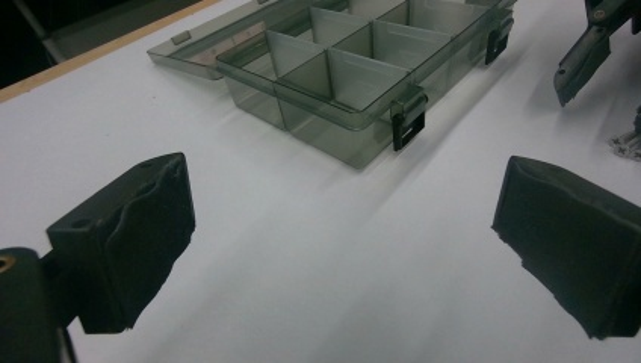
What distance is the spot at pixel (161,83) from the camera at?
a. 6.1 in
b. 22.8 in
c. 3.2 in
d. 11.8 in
d.

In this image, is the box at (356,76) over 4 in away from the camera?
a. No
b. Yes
b.

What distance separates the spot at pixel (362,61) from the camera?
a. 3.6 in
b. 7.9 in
b.

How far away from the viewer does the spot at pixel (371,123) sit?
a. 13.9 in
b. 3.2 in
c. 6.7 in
c.

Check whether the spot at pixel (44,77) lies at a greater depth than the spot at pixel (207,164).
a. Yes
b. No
a.

